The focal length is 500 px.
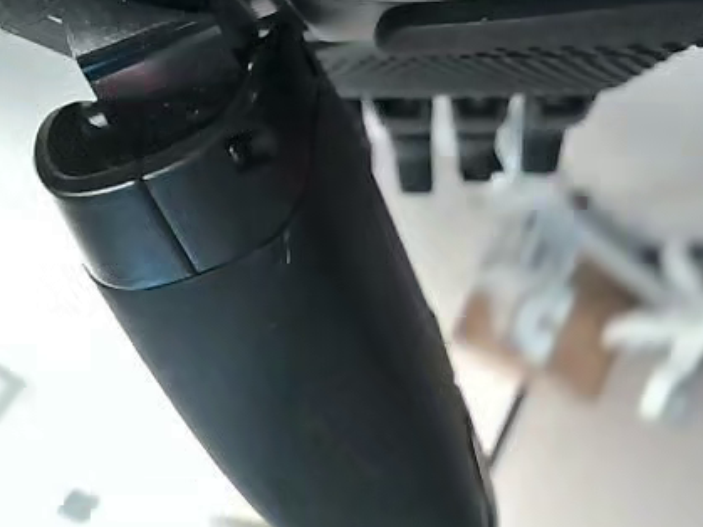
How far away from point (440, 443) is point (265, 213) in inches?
1.91

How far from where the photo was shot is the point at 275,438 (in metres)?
0.079

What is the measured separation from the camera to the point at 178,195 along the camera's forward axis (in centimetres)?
6.3

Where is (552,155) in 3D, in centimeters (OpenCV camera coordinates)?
(6.6, -3.5, 15.8)

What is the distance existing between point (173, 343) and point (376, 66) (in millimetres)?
51

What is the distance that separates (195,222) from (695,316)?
1287 mm

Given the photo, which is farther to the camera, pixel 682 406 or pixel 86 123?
pixel 682 406

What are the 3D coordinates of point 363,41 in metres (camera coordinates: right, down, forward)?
(0.002, -0.031, 0.069)

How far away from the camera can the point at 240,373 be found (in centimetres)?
7.4

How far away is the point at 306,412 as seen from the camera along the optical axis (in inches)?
3.05

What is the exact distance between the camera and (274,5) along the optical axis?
0.063m

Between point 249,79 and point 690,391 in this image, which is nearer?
point 249,79

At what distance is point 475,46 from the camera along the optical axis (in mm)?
68

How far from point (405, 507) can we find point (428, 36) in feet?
0.246

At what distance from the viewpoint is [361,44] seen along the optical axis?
0.232 ft

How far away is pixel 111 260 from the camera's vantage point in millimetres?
65

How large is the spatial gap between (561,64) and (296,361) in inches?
2.35

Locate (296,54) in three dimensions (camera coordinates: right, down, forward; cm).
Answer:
(-0.7, -2.6, 6.4)

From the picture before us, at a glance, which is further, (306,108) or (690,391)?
(690,391)

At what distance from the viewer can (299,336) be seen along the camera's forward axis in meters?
0.072
